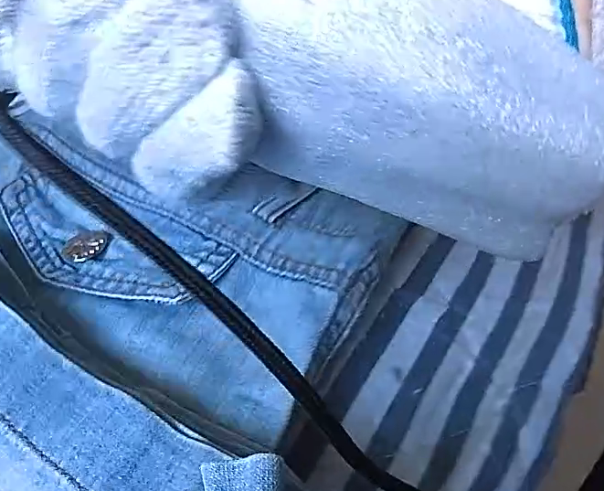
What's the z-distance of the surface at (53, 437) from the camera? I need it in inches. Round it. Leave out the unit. 5
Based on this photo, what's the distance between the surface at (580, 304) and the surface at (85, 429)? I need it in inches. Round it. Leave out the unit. 9
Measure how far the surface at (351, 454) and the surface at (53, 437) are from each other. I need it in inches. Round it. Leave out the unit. 4
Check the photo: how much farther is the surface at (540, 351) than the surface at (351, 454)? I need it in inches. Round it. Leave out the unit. 2
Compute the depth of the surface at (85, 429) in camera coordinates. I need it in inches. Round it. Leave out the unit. 5
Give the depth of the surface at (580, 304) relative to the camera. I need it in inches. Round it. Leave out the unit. 10
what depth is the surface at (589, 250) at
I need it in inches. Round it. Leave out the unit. 11
